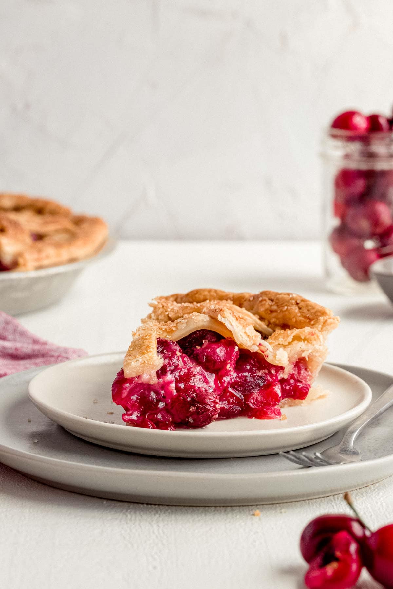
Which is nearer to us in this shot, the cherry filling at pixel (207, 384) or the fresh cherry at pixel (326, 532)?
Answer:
the fresh cherry
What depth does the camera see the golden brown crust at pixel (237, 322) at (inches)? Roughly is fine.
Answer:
around 24 inches
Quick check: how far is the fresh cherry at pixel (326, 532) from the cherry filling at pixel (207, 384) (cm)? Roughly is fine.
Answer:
around 14 centimetres
